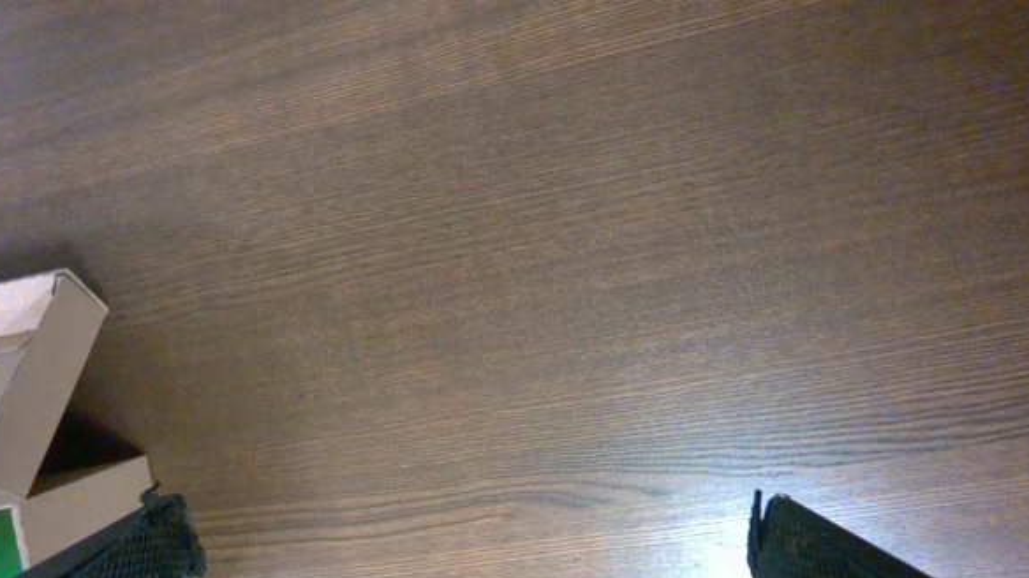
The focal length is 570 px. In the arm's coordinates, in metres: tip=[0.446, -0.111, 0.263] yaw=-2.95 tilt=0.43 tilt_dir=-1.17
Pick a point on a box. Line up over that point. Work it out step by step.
Box: pixel (7, 333)
Where the gripper would land: (520, 368)
Gap right in the image ≈ -0.351 m
Gap up in the image ≈ 0.018 m
Image right, in the arm's axes = (cos(yaw), sin(yaw)) = (cos(-2.95), sin(-2.95)) = (-0.982, -0.190)
Image up, in the arm's axes = (-sin(yaw), cos(yaw)) = (0.190, -0.982)
Move = gap right × image right + gap up × image up = -0.351 × (-0.982, -0.190) + 0.018 × (0.190, -0.982) = (0.348, 0.049) m
New position = tip + move = (0.446, -0.111) + (0.348, 0.049) = (0.794, -0.062) m
Length of the move = √(0.348² + 0.049²) = 0.351 m
Lined up to begin with (within 0.02 m)? 0.351 ≥ 0.02, so no
